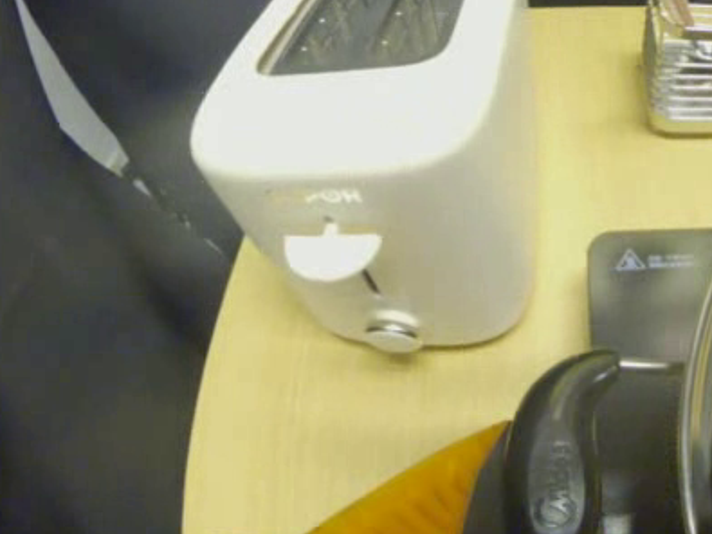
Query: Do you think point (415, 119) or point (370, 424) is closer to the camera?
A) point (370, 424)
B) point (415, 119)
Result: B) point (415, 119)
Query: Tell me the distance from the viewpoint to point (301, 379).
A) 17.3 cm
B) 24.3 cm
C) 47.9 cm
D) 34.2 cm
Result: D) 34.2 cm
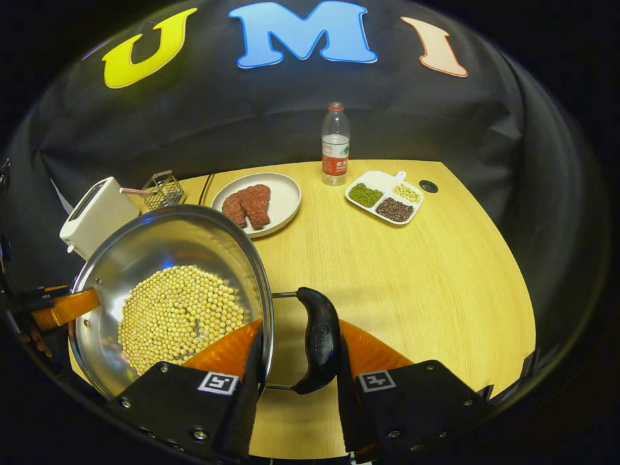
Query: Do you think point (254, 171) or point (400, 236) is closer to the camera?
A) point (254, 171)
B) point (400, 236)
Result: B) point (400, 236)
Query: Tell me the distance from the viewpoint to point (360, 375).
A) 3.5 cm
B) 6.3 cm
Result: B) 6.3 cm
